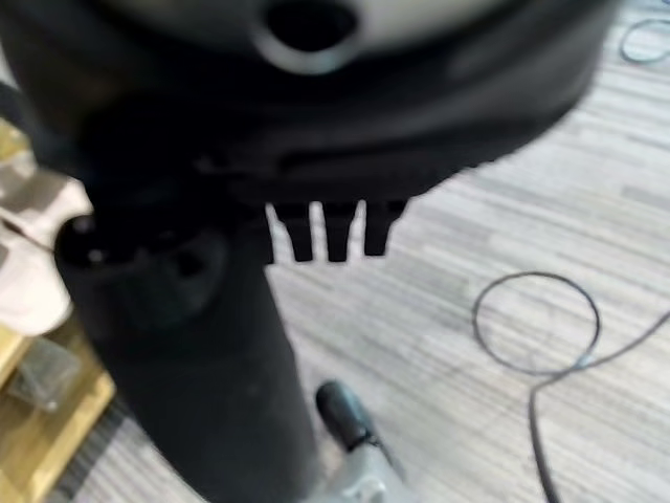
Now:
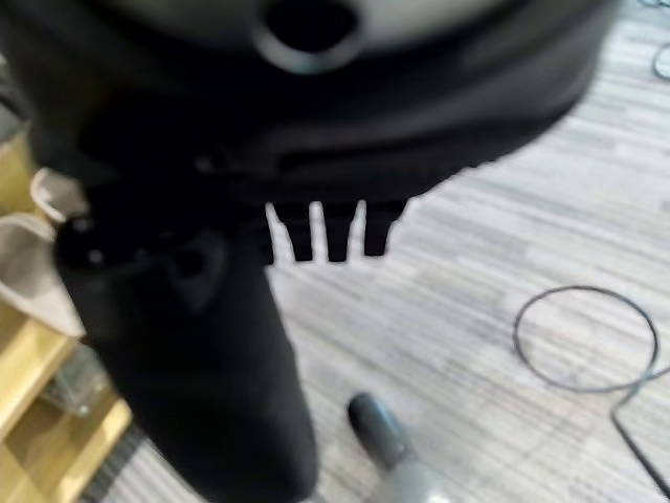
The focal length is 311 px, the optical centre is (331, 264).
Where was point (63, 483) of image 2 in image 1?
[35, 476]
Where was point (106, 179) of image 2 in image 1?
on the gripper
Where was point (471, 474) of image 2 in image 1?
[430, 454]
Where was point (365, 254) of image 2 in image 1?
on the gripper
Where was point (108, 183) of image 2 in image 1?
on the gripper
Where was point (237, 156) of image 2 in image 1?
on the gripper
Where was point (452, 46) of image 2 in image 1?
on the gripper
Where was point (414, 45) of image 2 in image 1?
on the gripper
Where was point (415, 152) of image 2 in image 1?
on the gripper
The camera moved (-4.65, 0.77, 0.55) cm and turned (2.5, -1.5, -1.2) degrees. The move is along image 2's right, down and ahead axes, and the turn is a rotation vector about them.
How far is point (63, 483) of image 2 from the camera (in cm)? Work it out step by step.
Same point in image 1: (35, 476)
Lens distortion: too large to triangulate
Depth ≈ 45.5 cm
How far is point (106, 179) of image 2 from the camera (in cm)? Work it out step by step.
Same point in image 1: it moves with the camera, so can't triangulate
Depth ≈ 6.0 cm
